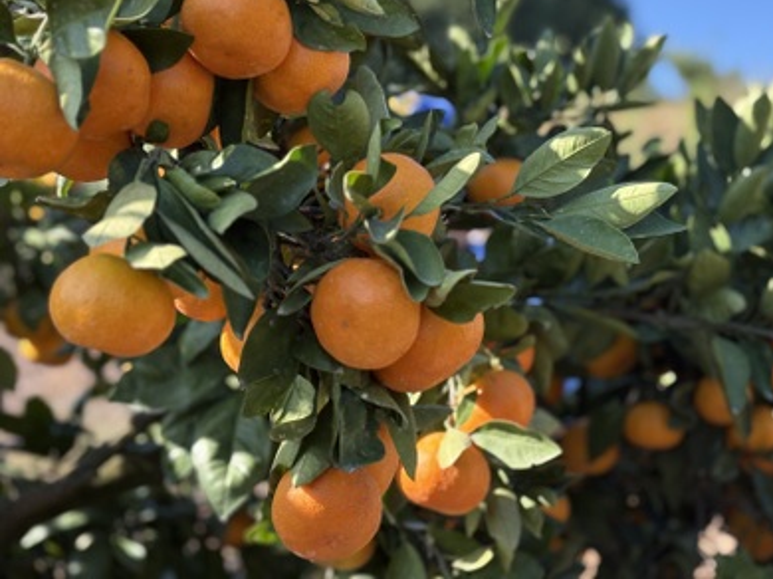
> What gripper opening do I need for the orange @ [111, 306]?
6.3 centimeters
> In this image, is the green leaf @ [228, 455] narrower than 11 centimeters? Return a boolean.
true
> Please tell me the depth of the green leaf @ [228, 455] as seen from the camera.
126.6 centimeters
